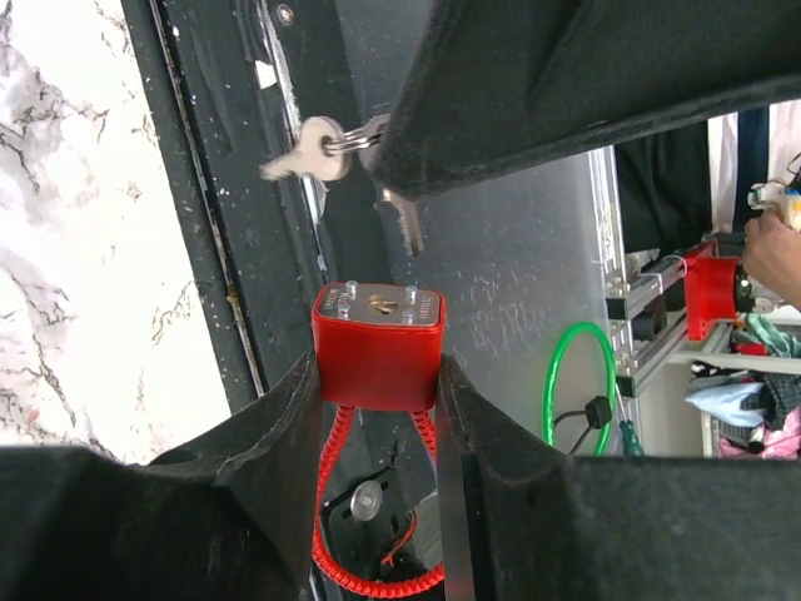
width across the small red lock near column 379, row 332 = 3.2 centimetres
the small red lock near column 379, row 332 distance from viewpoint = 11.9 centimetres
